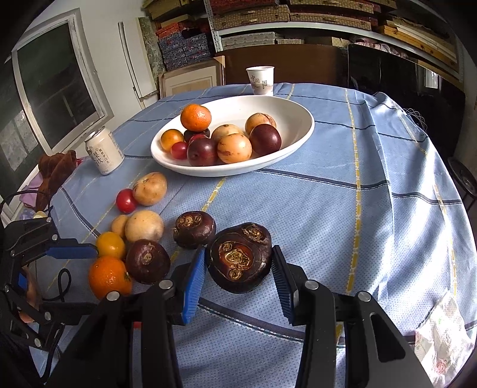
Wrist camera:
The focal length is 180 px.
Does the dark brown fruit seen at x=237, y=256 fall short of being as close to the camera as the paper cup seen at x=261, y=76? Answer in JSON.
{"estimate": "no"}

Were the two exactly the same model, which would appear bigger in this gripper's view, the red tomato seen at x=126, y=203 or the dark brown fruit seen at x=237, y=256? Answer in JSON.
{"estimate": "the dark brown fruit"}

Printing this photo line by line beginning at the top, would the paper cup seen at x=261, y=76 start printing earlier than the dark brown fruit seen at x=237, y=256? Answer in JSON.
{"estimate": "yes"}

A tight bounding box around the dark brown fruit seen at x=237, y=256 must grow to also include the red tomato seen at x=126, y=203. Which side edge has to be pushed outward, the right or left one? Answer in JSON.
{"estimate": "left"}

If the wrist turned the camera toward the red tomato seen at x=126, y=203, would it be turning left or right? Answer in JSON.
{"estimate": "left"}

